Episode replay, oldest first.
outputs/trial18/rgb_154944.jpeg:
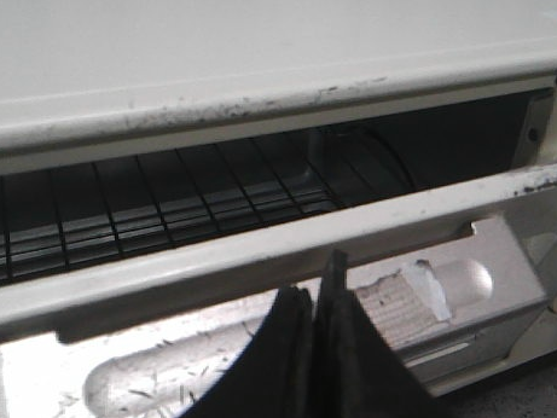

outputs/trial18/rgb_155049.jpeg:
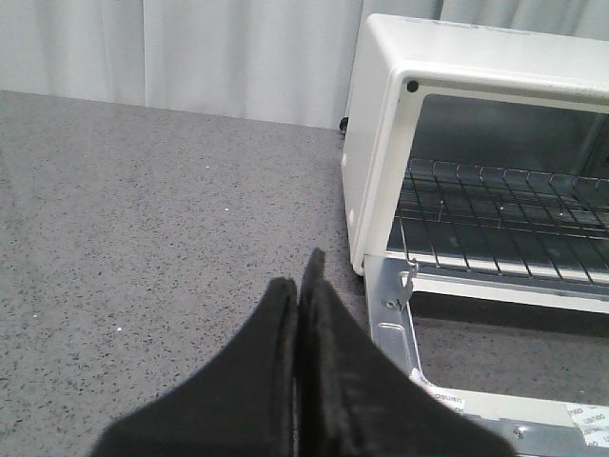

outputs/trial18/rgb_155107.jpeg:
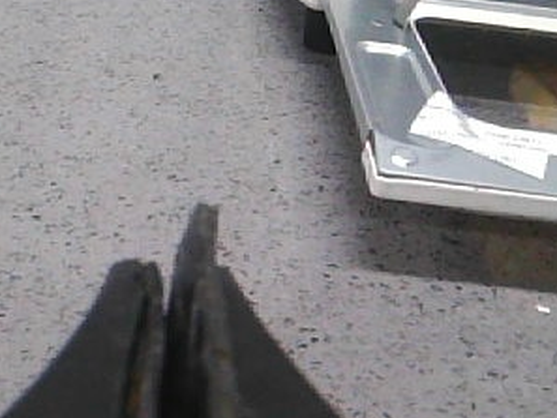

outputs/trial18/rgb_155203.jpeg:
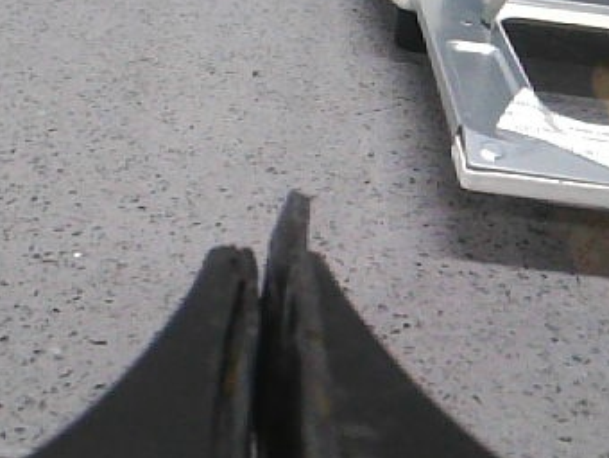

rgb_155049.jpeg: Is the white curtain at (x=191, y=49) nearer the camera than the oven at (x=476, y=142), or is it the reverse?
The oven, it seems.
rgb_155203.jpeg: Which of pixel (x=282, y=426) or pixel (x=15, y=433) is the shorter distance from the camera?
It looks like pixel (x=282, y=426) is nearer.
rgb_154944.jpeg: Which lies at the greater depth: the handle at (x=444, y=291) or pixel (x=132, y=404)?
The handle at (x=444, y=291) is the more distant one.
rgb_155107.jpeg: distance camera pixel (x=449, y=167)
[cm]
26.1 centimeters from the camera.
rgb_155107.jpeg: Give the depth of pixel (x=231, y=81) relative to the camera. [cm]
Estimated at 36.7 centimeters.
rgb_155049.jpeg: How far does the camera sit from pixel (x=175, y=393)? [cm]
Roughly 6.7 centimeters from the viewpoint.
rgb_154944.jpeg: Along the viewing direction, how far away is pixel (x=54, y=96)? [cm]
Roughly 17.7 centimeters from the viewpoint.
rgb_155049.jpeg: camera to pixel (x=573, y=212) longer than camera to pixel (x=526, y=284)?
Yep
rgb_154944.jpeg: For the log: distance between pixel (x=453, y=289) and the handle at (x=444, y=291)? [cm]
Around 0.4 centimeters.
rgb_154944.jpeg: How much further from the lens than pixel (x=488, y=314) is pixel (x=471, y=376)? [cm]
That's about 11.1 centimeters.
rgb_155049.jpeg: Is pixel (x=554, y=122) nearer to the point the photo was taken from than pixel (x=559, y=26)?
Yep
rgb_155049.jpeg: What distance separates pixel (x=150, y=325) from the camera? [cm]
It's 35.8 centimeters away.
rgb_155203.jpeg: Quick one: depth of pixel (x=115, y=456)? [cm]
7.0 centimeters.
